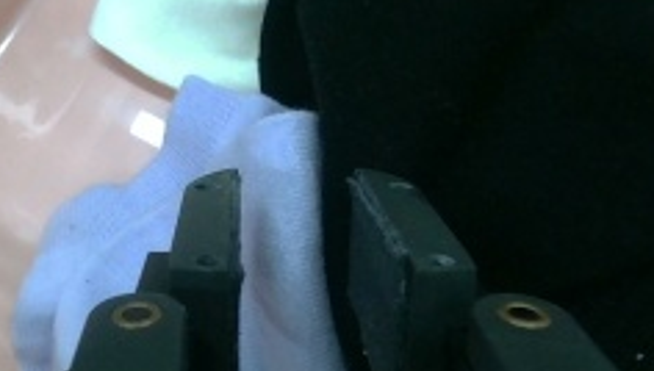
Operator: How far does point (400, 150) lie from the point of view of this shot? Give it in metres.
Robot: ~0.106 m
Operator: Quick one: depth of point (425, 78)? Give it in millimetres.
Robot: ~127 mm
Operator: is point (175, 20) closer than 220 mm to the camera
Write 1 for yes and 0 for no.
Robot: 1
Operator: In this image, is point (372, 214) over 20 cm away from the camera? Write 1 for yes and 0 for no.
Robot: 0
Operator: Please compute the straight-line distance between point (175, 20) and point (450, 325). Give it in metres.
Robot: ~0.116 m
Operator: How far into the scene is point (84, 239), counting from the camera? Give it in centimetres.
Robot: ~14.6 cm
